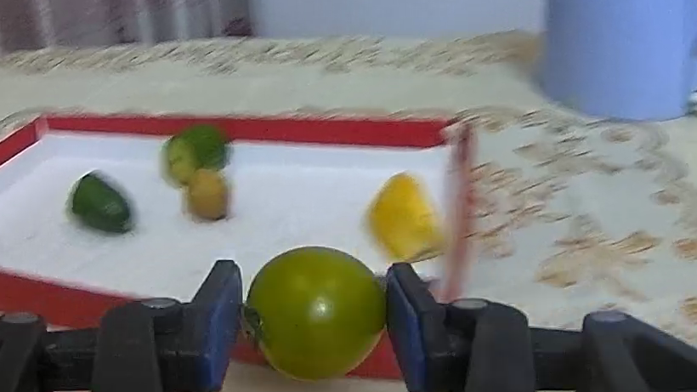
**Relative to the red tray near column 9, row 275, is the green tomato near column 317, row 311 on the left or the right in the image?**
right

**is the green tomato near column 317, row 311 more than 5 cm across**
no

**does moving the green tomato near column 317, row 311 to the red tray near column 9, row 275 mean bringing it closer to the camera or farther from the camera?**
farther

